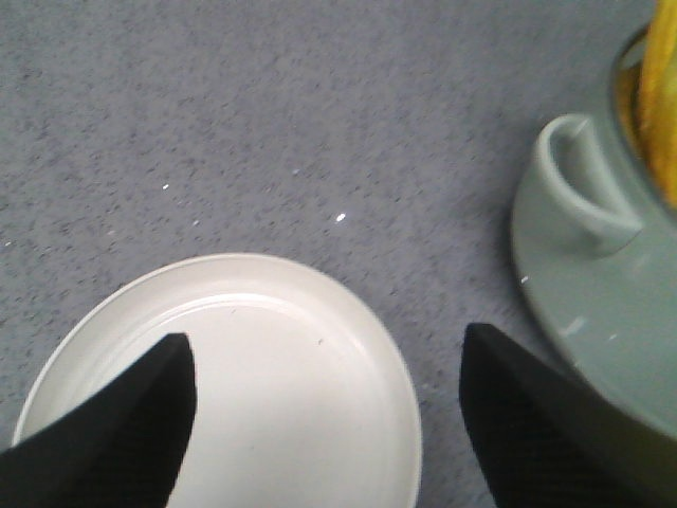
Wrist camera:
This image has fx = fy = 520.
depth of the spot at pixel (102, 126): 402 mm.
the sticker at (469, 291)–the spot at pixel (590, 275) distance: No sticker in view.
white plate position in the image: (266, 424)
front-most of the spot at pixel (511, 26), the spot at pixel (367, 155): The spot at pixel (367, 155).
